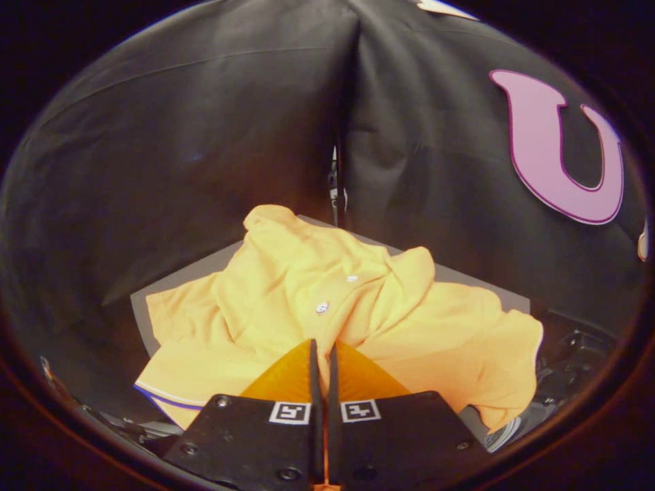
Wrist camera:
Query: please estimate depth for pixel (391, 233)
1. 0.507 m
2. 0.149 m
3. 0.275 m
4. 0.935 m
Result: 1.
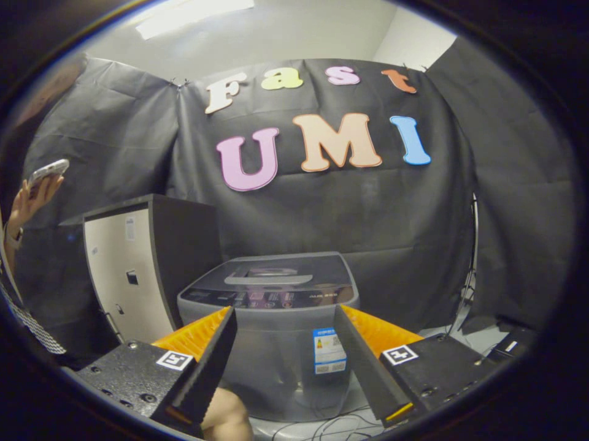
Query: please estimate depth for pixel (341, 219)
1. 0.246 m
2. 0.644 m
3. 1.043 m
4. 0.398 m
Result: 2.
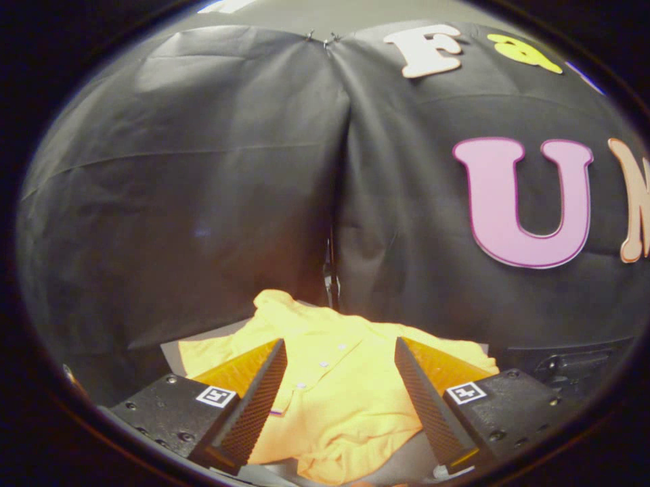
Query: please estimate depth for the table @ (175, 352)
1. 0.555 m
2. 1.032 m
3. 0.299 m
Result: 3.
